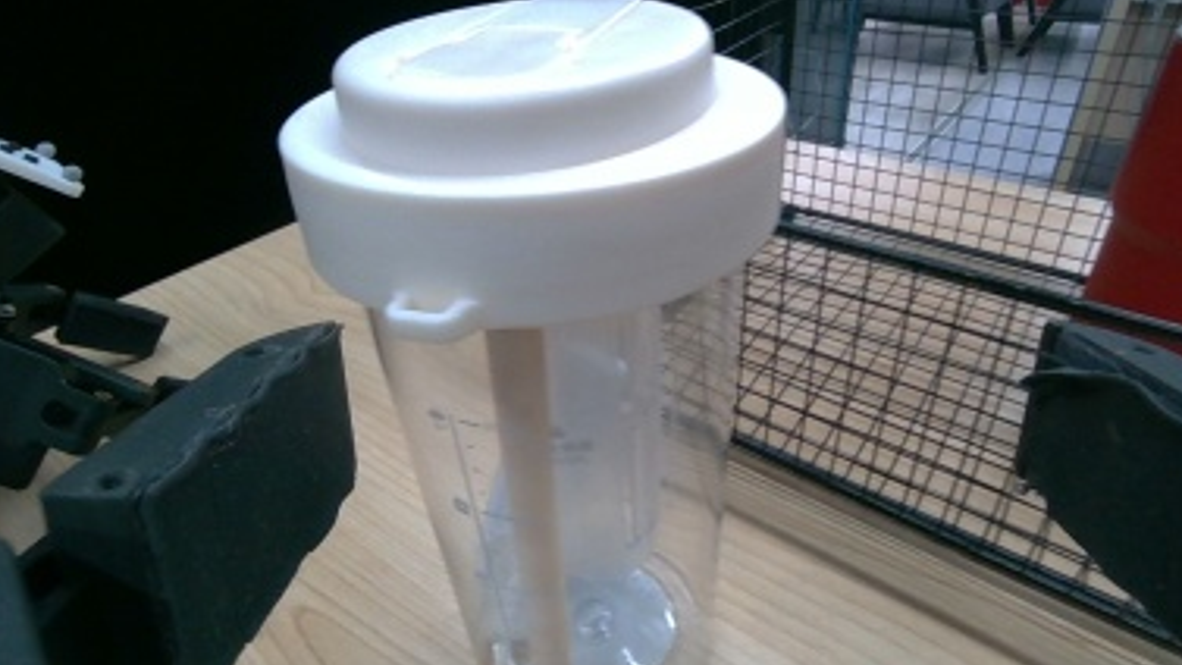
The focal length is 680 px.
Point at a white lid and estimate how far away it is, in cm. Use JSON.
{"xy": [531, 158], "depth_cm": 9.1}
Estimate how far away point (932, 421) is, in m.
0.28
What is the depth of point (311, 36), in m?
1.07
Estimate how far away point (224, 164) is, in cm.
100.6
